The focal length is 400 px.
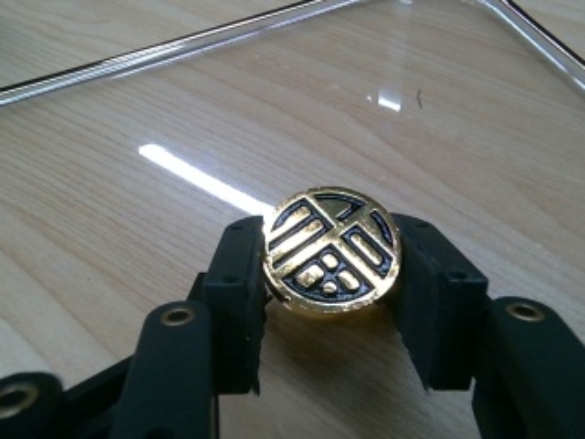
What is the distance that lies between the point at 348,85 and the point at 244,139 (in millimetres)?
49

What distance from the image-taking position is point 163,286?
0.12 metres

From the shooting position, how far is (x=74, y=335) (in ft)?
0.36

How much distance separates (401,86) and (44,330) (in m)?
0.15

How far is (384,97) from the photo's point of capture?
155 mm

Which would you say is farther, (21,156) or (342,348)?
(21,156)

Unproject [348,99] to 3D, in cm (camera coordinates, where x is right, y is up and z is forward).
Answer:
(2.2, 4.7, 15.5)

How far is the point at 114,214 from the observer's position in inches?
5.16

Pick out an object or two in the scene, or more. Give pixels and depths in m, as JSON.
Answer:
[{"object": "round gold knob", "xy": [331, 240], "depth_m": 0.086}, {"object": "lid", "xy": [132, 138], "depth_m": 0.148}]

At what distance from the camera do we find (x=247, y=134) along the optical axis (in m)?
0.15

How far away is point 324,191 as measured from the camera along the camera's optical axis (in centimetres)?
9.2

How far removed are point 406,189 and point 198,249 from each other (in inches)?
2.78

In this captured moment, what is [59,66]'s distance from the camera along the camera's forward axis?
0.562 ft

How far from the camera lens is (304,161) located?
0.14 meters

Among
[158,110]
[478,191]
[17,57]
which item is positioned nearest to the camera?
[478,191]

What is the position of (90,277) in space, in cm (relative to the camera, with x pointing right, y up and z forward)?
(-6.1, -1.7, 12.0)

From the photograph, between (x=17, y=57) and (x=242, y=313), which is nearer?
(x=242, y=313)

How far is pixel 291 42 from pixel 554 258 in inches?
5.18
